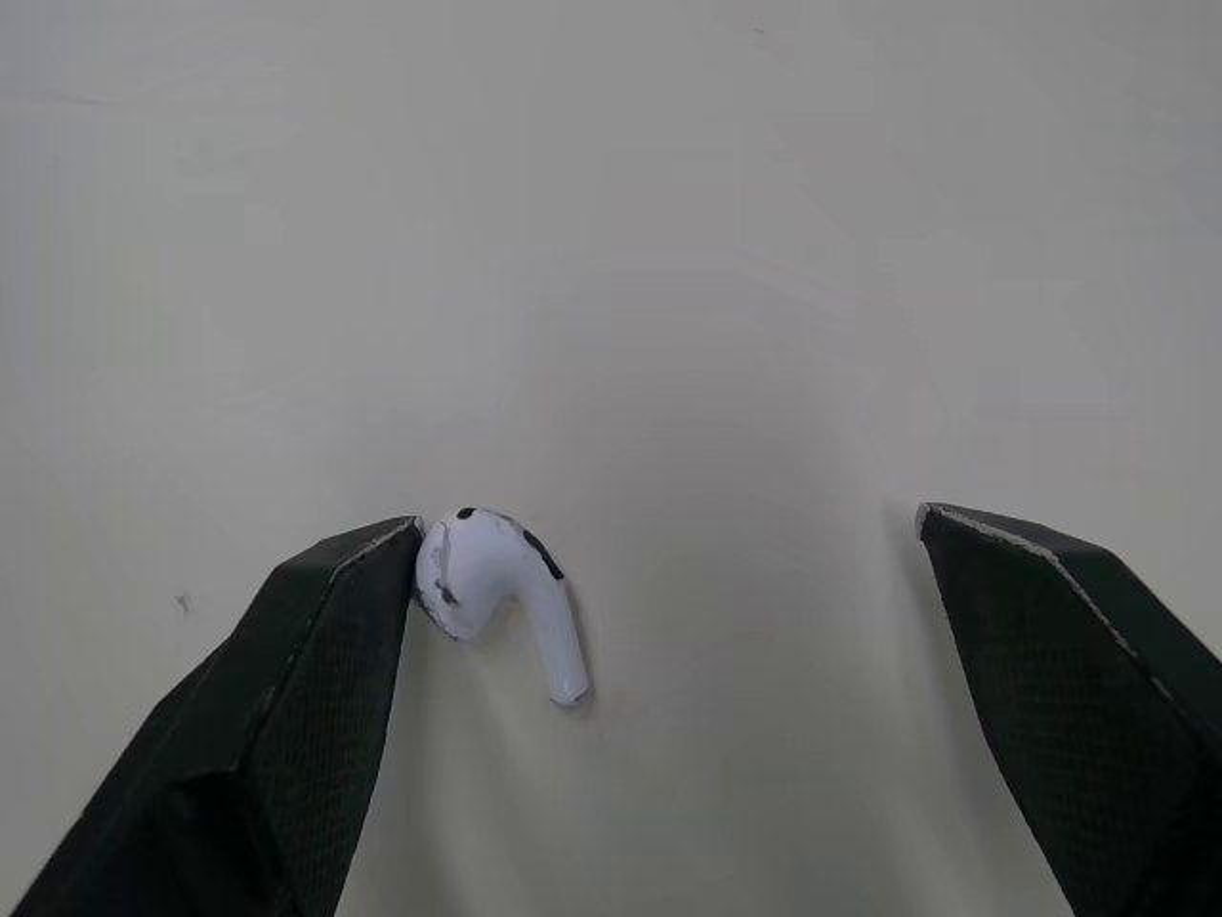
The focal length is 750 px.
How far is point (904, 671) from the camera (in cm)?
11.7
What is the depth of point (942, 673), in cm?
11.7
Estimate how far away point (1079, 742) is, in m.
0.069
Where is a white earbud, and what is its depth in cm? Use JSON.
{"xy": [501, 581], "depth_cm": 10.9}
